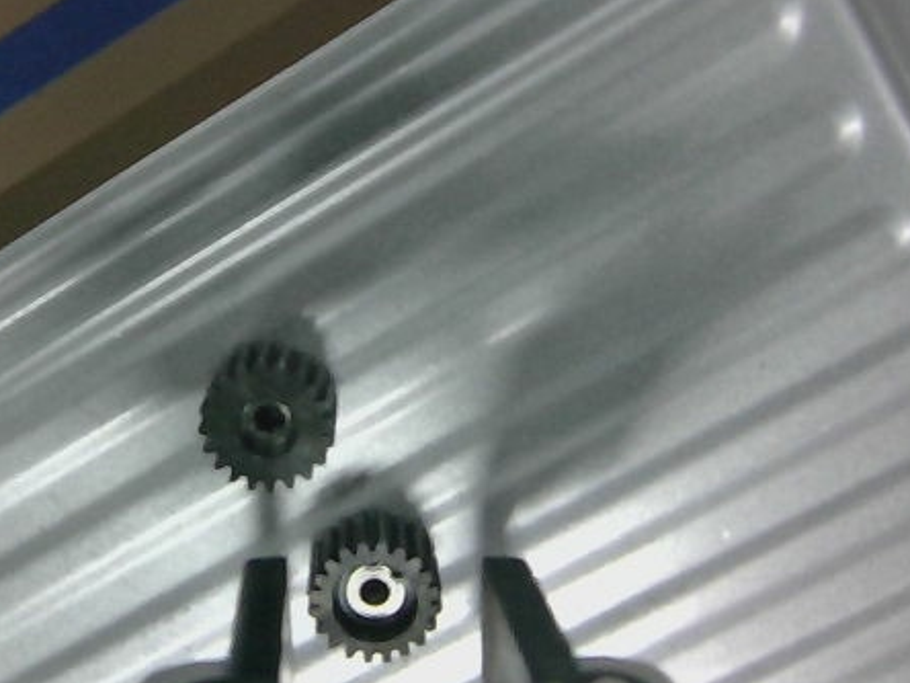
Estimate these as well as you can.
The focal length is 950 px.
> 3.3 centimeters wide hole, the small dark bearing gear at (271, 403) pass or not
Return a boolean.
True
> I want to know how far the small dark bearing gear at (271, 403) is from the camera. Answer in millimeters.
150 millimeters
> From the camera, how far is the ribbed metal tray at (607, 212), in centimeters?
15.0 centimeters
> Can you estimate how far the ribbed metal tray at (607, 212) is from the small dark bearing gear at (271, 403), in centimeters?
6.1 centimeters
